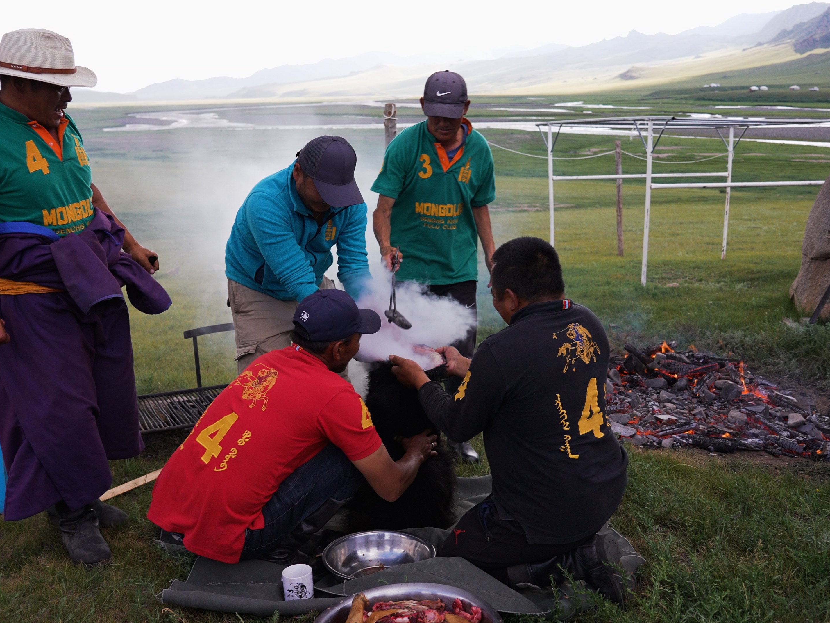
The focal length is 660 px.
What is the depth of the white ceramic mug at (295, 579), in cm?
307.6
